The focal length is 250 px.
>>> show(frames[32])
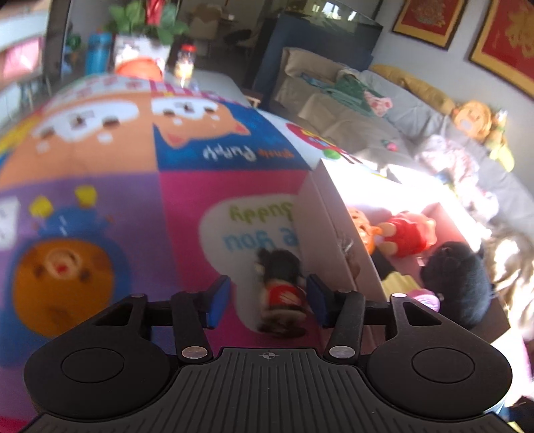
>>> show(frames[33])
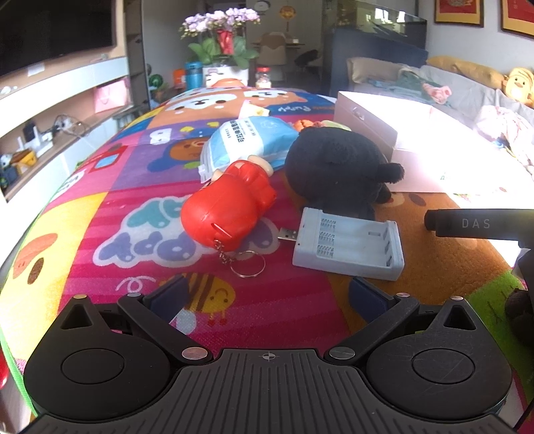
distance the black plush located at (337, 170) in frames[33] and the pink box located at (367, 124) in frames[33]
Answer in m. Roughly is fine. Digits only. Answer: 0.12
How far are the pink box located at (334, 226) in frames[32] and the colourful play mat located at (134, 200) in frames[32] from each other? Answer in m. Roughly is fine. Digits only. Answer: 0.16
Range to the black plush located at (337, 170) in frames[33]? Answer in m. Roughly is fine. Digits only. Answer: 0.19
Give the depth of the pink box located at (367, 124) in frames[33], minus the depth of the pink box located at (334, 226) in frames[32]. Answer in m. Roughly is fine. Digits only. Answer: 0.09
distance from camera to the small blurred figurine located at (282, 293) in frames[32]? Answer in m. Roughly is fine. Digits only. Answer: 0.15
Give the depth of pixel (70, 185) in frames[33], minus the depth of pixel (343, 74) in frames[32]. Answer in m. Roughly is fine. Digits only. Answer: -1.13
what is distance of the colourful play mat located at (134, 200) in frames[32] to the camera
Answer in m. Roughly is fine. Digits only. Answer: 0.19
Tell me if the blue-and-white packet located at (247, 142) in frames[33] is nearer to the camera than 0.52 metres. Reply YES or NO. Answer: YES
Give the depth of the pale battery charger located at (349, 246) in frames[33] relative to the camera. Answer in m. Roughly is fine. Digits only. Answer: 0.17
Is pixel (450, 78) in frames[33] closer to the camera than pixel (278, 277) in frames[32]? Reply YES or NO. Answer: NO
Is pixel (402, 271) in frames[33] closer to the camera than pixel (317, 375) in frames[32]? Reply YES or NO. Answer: NO
